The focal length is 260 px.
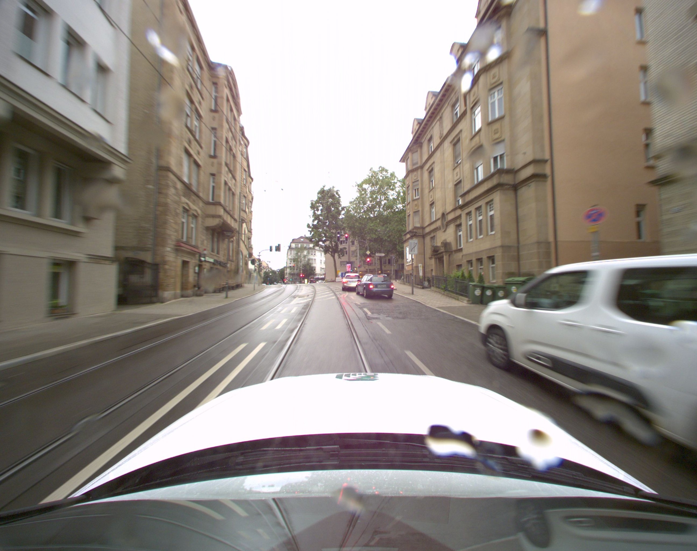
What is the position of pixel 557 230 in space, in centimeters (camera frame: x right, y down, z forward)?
(1003, -211, 1283)

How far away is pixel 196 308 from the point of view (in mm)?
11711

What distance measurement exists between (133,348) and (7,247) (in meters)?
5.07

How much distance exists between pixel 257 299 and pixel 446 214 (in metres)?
16.7

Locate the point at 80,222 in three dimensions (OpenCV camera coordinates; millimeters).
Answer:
(-9236, -1711, 8823)

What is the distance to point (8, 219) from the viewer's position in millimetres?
6868

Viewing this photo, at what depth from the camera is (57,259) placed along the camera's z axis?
8.37m

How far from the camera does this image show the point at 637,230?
13.8 metres

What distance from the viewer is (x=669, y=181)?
783 centimetres

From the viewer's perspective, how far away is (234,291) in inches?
877

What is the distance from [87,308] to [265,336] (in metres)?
7.55

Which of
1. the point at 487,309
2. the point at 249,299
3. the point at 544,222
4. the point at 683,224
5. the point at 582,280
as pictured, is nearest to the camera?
the point at 582,280

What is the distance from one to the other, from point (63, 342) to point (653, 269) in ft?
31.4

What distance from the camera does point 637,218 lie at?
13.5 metres

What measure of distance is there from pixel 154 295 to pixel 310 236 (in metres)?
52.8

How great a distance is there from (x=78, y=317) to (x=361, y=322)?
930cm

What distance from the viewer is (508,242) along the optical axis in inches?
550

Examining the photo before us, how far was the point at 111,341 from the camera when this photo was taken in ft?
20.1

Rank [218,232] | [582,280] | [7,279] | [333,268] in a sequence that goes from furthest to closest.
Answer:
[333,268], [218,232], [7,279], [582,280]

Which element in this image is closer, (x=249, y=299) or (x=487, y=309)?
(x=487, y=309)

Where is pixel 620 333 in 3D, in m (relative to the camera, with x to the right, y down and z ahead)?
(2.56, 0.56, 2.50)

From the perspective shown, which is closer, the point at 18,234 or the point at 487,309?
the point at 487,309

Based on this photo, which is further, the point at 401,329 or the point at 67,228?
the point at 67,228
